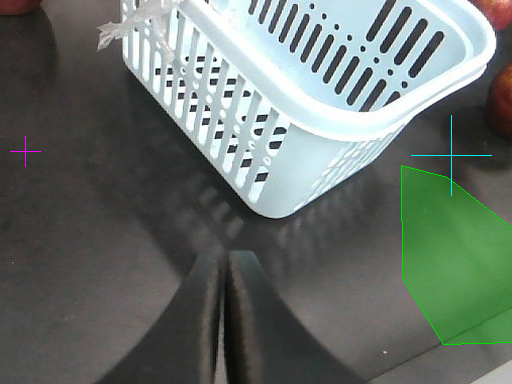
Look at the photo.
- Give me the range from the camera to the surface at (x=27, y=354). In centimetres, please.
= 29.9
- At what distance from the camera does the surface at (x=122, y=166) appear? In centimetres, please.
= 39.3
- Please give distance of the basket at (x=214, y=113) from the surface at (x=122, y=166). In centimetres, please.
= 9.6
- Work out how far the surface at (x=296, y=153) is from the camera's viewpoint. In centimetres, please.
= 31.5
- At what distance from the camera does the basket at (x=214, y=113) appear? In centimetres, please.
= 35.0
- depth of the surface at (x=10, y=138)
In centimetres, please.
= 38.1
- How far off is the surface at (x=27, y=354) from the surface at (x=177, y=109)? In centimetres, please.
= 21.2
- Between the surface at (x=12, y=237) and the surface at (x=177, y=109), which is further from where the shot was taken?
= surface at (x=177, y=109)
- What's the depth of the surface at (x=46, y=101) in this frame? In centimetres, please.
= 41.0
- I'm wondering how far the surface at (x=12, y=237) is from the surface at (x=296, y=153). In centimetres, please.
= 20.2
